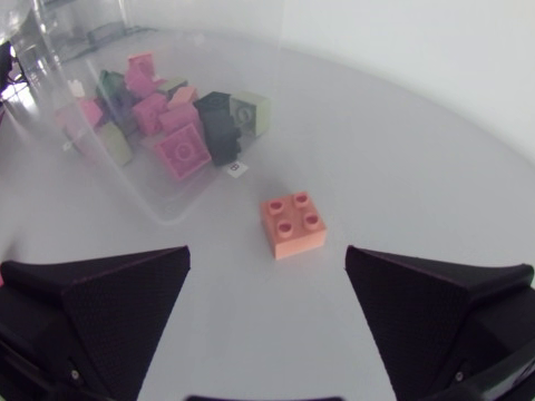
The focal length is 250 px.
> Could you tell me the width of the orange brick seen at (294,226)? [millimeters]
Approx. 33 millimeters
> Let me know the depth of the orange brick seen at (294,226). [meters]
Approx. 0.145 meters
